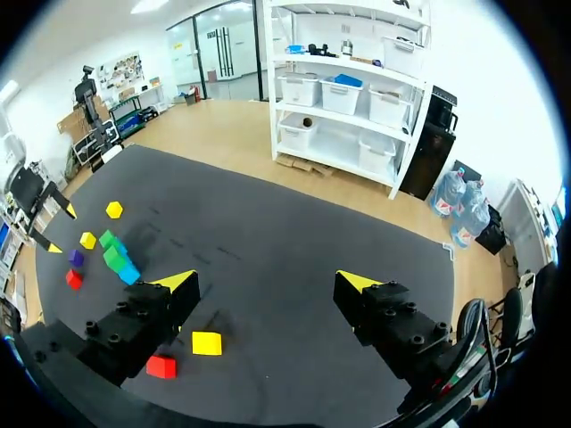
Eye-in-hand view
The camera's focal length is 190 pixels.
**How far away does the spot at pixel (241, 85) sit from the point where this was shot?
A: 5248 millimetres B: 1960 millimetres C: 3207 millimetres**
C

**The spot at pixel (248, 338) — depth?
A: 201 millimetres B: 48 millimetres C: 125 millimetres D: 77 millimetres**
A

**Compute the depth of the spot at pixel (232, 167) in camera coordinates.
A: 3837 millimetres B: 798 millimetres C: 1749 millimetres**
C

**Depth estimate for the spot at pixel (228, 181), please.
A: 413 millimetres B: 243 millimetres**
A

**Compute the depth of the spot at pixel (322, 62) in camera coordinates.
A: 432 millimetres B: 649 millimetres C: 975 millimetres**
C

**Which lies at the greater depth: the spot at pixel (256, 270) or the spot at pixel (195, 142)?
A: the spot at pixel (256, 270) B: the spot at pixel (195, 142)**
B

